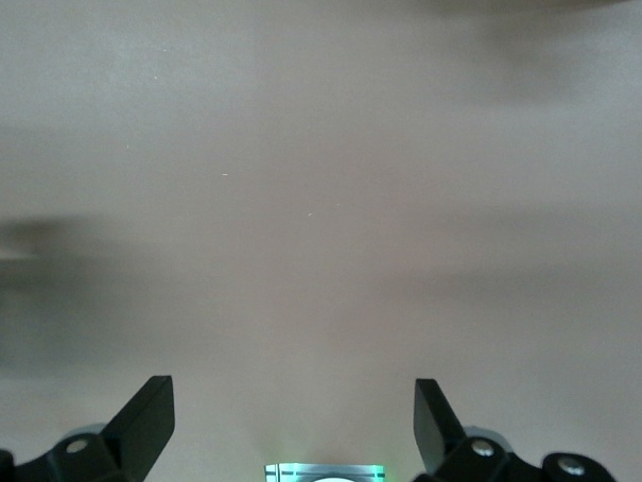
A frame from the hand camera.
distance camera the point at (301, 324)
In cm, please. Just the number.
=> 60.0
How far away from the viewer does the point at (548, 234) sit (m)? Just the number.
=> 0.548
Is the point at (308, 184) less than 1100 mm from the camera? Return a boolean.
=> true
